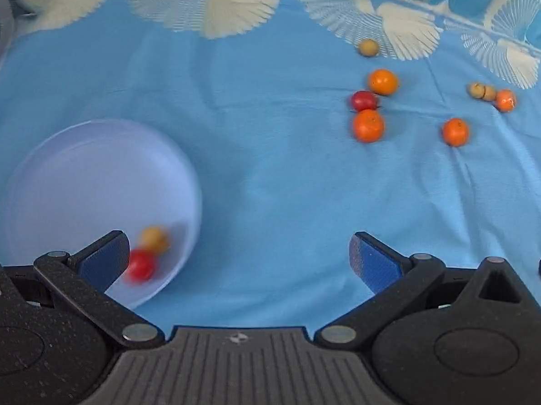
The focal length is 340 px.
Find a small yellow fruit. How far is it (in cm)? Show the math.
Position in the image: (153, 239)
Edge pixels: (140, 233), (169, 245)
Apparent size = sqrt((169 - 140)^2 + (245 - 233)^2) = 31 px
Physical size ≈ 2.7 cm
Distance = focal length * physical size / apparent size = 340 * 2.7 / 31 = 29.6 cm
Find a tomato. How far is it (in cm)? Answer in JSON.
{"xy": [143, 264], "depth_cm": 26.4}
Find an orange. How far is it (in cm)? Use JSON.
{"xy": [368, 125], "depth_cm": 36.1}
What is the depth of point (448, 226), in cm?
31.8
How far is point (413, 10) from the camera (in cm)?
50.3
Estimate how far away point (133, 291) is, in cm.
26.2
